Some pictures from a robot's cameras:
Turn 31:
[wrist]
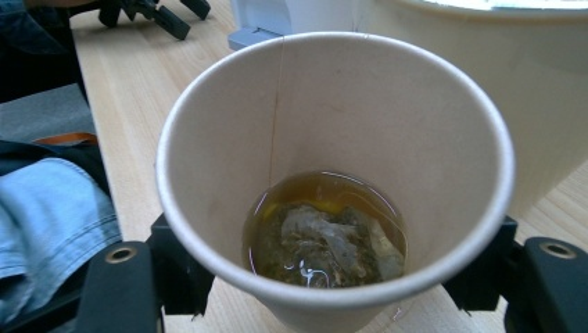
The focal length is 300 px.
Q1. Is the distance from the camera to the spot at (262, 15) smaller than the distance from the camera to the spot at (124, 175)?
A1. No

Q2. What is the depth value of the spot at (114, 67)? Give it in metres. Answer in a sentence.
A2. Measured from the camera, the spot at (114, 67) is 0.350 metres away.

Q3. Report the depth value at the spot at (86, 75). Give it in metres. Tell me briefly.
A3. The spot at (86, 75) sits 0.340 metres from the camera.

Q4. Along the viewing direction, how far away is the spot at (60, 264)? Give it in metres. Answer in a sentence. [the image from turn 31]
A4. The camera is separated from the spot at (60, 264) by 0.216 metres.

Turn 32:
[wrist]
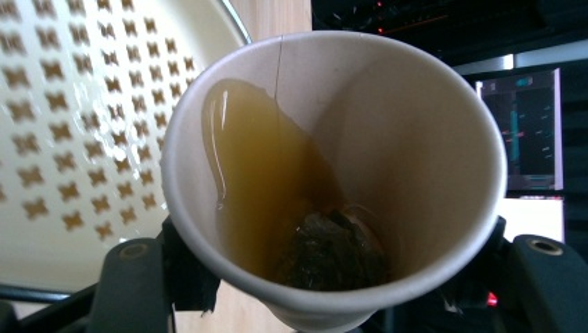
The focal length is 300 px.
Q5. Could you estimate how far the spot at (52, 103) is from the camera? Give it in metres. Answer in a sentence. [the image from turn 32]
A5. Relative to the camera, the spot at (52, 103) sits at a depth of 0.193 metres.

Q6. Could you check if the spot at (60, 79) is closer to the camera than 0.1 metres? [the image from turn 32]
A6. No

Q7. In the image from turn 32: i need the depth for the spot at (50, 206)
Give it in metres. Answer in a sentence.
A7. The spot at (50, 206) appears at a camera distance of 0.193 metres.

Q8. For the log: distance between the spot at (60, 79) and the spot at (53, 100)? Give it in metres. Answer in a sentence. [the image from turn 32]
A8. The segment joining the spot at (60, 79) and the spot at (53, 100) has a length of 0.015 metres.

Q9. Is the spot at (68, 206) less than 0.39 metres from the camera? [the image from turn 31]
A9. Yes

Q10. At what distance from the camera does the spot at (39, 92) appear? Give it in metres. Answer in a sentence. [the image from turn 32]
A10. Seen from the camera, the spot at (39, 92) lies at a depth of 0.188 metres.

